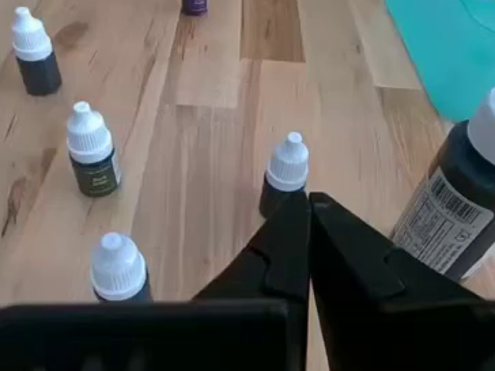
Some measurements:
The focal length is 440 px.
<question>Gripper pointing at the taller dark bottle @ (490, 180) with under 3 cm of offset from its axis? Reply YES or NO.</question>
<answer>NO</answer>
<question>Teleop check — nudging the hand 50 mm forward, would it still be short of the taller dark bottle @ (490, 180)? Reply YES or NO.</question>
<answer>NO</answer>
